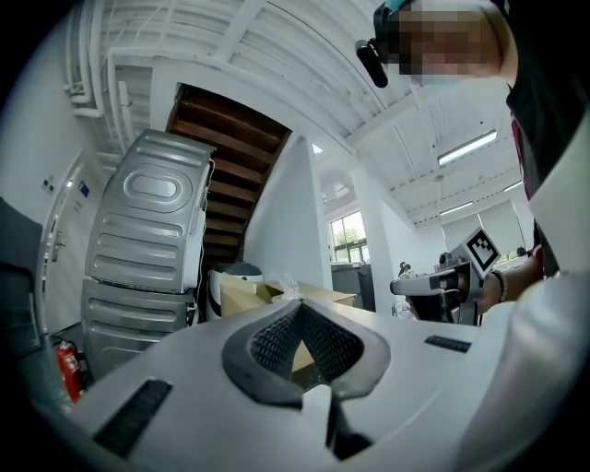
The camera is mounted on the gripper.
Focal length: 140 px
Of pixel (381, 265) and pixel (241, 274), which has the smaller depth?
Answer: That's pixel (241, 274).
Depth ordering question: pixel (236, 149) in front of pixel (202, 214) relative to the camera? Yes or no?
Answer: No.
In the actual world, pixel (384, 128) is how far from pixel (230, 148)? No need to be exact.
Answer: Somewhere around 1.9 m.
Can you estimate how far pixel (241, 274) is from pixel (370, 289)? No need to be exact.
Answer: The distance is about 1.5 m.
